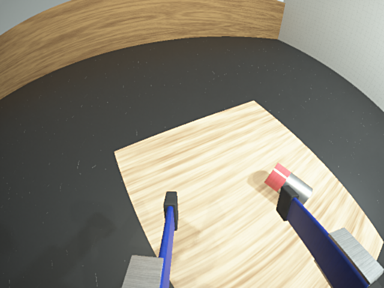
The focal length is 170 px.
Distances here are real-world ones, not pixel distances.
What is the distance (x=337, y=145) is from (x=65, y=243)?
50.0 cm

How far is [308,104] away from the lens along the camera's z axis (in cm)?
36.6

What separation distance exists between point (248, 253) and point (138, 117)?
277 mm

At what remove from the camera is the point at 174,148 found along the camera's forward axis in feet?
0.835

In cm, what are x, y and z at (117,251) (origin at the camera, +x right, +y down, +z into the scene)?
(-8.3, 12.0, 15.5)

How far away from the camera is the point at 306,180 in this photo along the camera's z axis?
0.719 feet

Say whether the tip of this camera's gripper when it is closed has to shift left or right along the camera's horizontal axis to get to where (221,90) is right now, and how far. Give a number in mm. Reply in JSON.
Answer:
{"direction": "right", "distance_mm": 37}

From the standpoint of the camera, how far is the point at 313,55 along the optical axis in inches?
28.03

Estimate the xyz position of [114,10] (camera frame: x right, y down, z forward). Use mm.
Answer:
(-299, -513, 474)

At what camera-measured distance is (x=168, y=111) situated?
1.035ft

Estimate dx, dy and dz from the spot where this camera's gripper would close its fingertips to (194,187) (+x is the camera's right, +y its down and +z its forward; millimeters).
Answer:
(-26, 10, 92)

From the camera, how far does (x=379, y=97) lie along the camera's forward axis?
0.432 metres

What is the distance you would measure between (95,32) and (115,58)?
167 mm

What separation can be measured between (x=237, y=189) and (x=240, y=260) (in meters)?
0.091

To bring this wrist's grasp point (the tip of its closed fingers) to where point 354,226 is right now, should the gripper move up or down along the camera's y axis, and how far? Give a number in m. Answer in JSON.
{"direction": "down", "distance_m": 0.084}

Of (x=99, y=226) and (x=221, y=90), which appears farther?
(x=221, y=90)

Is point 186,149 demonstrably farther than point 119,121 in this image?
No

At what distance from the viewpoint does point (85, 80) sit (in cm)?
41.9

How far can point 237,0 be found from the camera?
0.621m

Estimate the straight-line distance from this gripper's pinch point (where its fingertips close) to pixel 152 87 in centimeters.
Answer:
33.0

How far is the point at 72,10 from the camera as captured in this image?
0.389 metres

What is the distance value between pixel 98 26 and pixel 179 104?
53.6cm

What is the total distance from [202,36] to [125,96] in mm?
581

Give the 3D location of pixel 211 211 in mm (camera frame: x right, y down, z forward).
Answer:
(23, 80, 193)

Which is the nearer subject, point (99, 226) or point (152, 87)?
point (99, 226)
